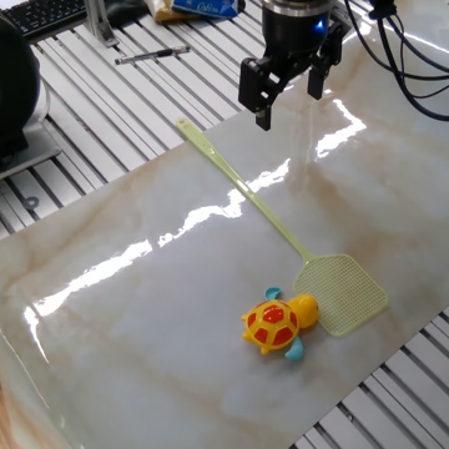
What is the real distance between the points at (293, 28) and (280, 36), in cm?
2.0
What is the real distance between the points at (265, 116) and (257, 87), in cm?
5.8
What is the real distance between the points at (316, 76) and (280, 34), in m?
0.13
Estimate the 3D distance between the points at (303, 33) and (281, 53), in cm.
4.0
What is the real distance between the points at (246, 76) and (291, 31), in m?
0.07
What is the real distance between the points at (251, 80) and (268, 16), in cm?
7.0
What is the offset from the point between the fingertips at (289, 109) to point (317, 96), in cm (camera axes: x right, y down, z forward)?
3.6, -1.9, 1.2
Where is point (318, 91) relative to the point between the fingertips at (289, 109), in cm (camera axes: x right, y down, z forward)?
3.7, -2.4, 0.5
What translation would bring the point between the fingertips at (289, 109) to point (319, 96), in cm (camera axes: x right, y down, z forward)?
3.9, -1.8, 1.0
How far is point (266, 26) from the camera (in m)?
0.63
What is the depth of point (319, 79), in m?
0.73
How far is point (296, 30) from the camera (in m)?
0.61
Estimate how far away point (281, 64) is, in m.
0.66
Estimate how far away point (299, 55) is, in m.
0.67
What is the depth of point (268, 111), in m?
0.70
